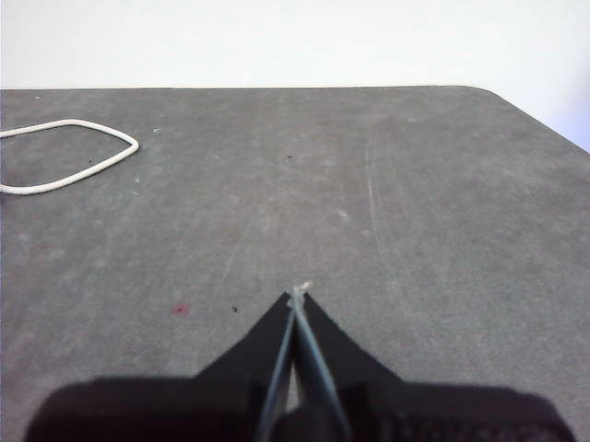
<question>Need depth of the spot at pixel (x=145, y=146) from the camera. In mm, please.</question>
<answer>509 millimetres</answer>
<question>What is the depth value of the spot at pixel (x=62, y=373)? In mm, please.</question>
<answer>243 millimetres</answer>
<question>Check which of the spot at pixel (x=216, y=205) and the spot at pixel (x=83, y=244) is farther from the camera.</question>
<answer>the spot at pixel (x=216, y=205)</answer>
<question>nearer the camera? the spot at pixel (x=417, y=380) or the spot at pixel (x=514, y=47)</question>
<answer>the spot at pixel (x=417, y=380)</answer>
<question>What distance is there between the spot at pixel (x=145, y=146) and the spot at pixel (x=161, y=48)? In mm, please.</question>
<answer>254 millimetres</answer>
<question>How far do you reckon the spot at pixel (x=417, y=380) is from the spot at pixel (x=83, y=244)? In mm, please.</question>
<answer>277 millimetres</answer>
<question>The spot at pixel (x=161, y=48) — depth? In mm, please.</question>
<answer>675 millimetres</answer>
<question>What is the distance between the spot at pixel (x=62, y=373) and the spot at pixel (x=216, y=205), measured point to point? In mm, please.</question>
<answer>197 millimetres</answer>
